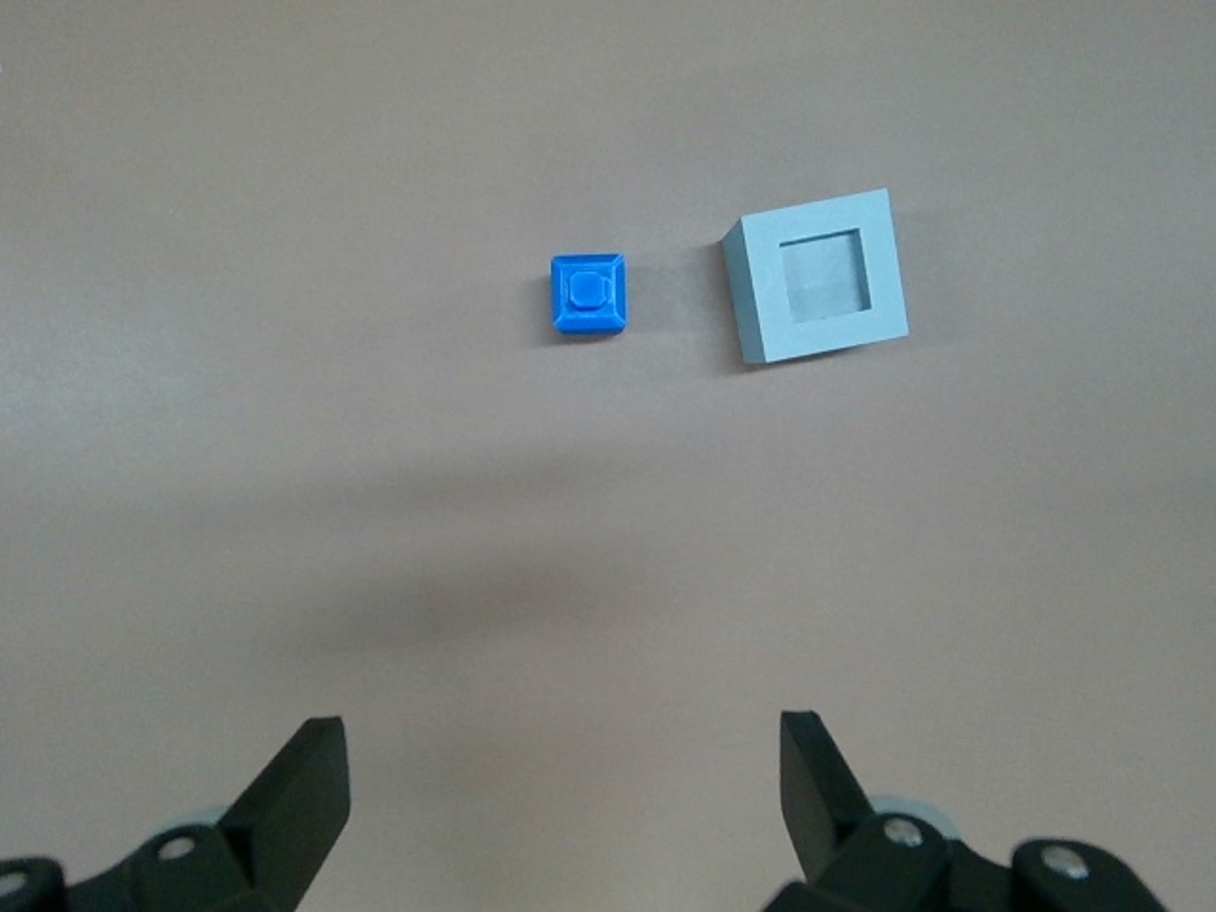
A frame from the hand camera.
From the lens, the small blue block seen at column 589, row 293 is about 454 mm away.
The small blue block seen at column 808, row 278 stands 74 mm high.
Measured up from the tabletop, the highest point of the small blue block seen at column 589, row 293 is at 66 mm.
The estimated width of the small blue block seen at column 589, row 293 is 46 mm.
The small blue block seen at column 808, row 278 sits 452 mm from the camera.
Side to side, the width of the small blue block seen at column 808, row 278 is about 105 mm.
